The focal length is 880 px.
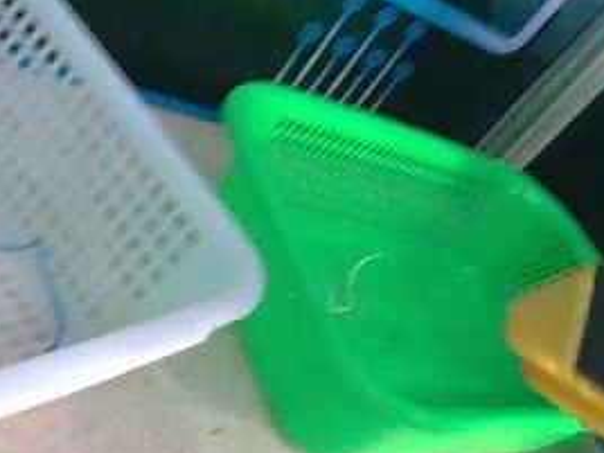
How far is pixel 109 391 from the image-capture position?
0.461 m

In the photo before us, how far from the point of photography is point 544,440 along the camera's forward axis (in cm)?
60.4

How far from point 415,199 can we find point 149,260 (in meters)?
0.319

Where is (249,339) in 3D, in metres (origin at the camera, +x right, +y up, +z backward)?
(-0.031, -0.069, -0.532)

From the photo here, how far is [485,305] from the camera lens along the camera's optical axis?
2.501ft

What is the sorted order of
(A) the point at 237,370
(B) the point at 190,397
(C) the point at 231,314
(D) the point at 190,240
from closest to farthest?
(C) the point at 231,314 < (D) the point at 190,240 < (B) the point at 190,397 < (A) the point at 237,370

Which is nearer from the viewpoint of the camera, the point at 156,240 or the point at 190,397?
the point at 156,240

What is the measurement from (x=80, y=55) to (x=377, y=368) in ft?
0.925

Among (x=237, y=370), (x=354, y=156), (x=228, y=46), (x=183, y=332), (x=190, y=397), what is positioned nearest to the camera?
(x=183, y=332)

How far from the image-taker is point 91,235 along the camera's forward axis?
0.463 m

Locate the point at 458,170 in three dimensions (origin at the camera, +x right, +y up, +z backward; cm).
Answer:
(12.8, 4.5, -71.7)

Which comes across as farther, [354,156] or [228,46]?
[228,46]

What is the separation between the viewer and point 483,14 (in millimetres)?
780

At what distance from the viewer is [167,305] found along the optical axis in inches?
17.09

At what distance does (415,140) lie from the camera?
673mm

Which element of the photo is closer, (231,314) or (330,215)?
(231,314)

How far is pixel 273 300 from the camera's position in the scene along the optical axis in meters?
0.496

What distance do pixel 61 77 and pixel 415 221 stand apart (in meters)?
0.345

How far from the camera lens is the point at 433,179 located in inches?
27.93

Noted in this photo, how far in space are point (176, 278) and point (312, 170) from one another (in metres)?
0.226

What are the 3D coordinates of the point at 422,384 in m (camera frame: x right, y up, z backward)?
(0.087, -0.114, -0.620)

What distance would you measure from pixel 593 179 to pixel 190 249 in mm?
537

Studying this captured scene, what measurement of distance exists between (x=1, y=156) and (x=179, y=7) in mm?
229
